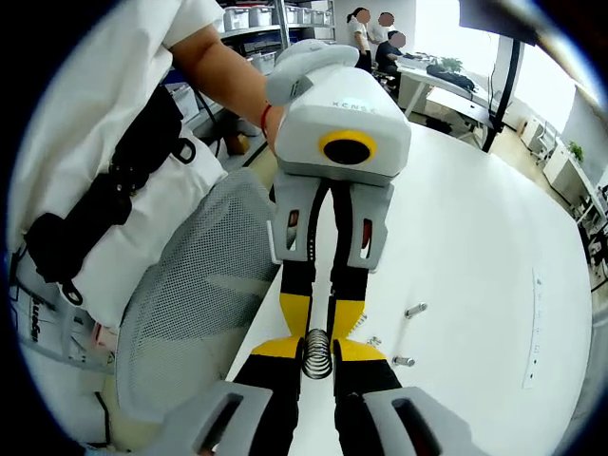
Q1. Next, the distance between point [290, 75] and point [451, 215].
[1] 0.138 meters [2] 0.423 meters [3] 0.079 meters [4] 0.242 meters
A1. 2

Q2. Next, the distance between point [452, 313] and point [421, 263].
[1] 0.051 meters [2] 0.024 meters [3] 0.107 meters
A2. 3

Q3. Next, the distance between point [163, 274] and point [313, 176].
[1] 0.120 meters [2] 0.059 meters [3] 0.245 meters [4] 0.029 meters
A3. 3

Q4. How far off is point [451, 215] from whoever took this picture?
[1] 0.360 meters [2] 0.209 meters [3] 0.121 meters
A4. 1

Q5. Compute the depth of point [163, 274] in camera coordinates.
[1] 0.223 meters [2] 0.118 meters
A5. 1

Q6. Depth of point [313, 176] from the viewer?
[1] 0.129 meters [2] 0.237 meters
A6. 1

